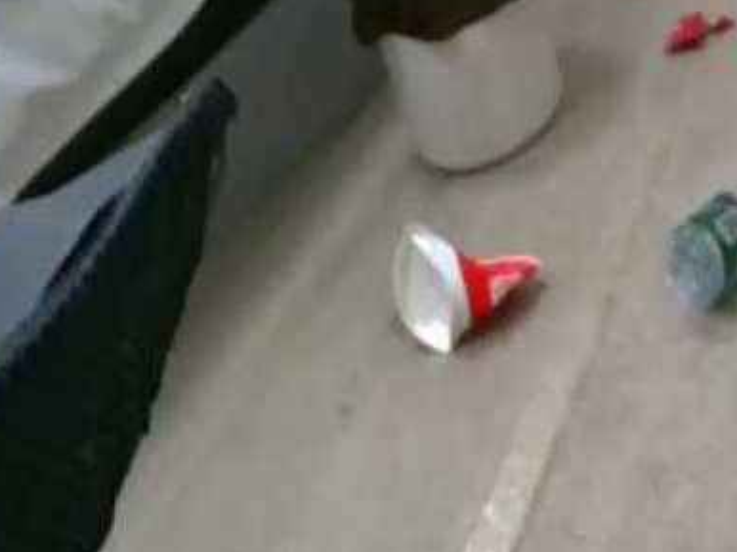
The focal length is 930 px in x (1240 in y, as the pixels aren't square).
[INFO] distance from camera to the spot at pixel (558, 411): 31.9 in
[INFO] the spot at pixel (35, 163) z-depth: 40.0 in
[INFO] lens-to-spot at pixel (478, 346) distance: 36.3 in
